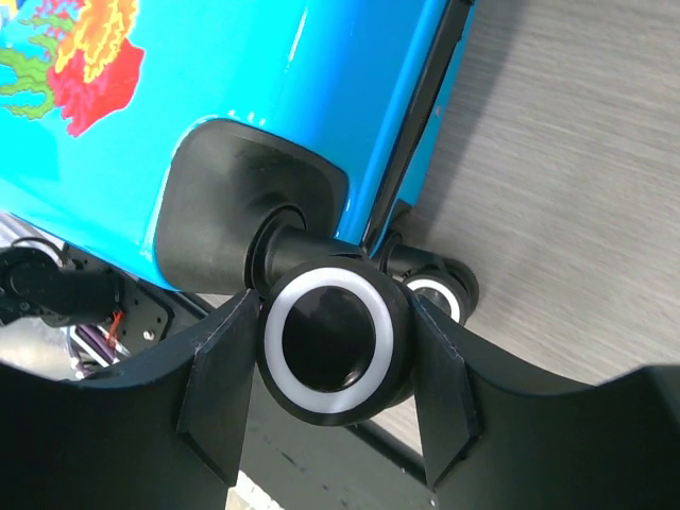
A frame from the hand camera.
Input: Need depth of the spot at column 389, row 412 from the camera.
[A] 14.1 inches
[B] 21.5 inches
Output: [A]
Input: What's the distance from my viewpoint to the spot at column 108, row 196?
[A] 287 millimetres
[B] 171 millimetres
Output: [B]
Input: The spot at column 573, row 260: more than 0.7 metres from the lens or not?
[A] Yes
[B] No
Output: [B]
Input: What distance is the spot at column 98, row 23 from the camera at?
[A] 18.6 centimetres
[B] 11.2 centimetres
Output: [A]
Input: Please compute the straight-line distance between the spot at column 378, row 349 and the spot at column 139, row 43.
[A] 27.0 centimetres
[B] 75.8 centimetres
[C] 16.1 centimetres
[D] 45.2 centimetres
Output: [C]
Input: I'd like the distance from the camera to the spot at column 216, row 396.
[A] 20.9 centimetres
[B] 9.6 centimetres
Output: [B]
